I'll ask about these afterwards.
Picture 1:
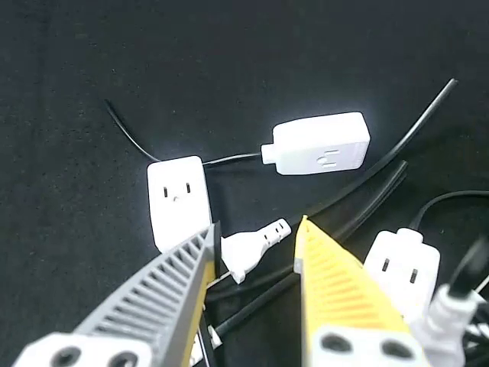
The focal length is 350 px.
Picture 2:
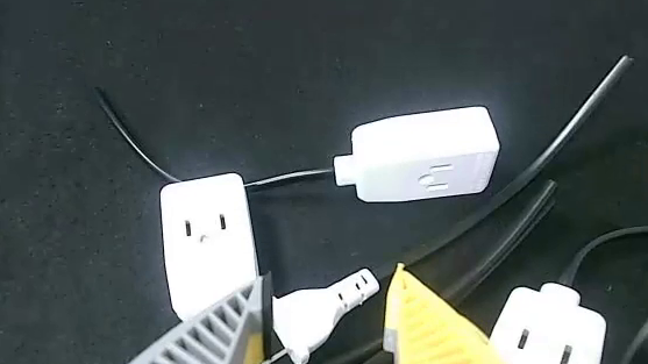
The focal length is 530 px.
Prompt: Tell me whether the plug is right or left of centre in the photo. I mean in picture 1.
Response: right

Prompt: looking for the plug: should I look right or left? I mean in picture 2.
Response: right

